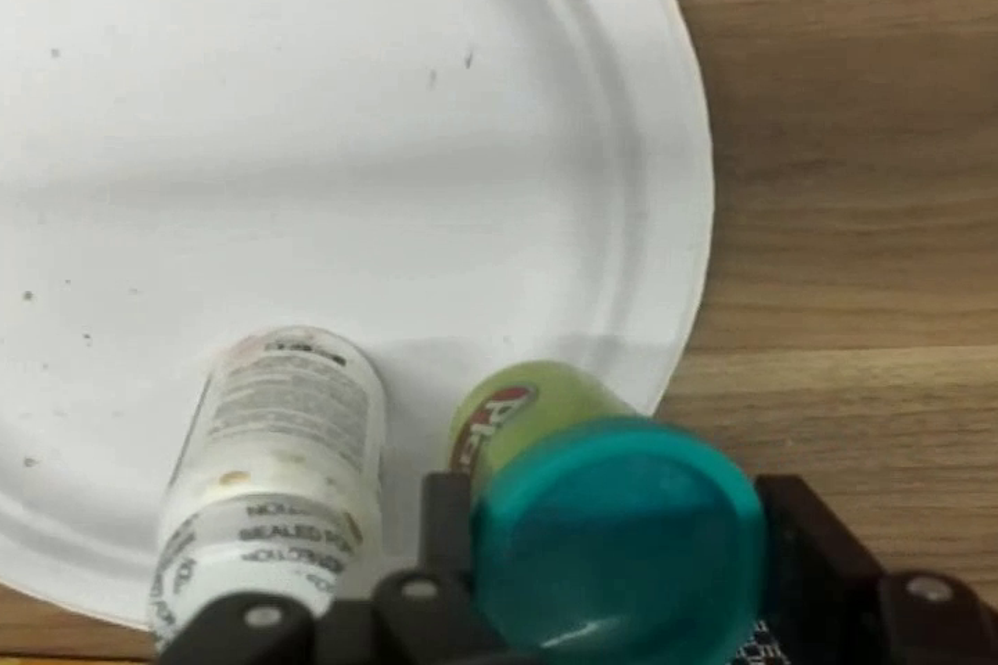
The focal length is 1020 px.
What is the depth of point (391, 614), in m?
0.120
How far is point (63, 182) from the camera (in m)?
0.230
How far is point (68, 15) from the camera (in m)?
0.213
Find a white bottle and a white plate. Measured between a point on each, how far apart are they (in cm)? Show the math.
White bottle: pixel (275, 492), depth ≈ 18.6 cm
White plate: pixel (89, 129), depth ≈ 22.5 cm
Difference in the image plane ≈ 9.0 cm
Depth difference = 22.5 − 18.6 = 3.9 cm
Total distance = √(difference in the image plane² + depth difference²) = √(9.0² + 3.9²) = 9.8 cm
